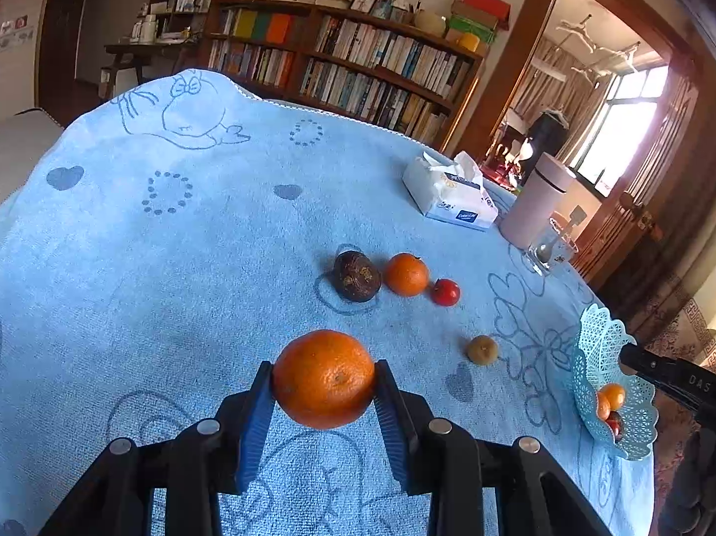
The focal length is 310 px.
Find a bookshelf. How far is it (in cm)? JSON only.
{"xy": [342, 64], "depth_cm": 115.5}
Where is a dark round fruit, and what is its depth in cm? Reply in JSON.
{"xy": [356, 276], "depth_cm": 23.1}
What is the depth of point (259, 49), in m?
1.30
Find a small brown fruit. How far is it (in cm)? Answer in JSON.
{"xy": [482, 349], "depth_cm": 22.8}
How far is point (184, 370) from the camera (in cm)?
16.5
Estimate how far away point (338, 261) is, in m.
0.24
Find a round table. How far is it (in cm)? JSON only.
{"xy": [129, 262], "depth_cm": 19.2}
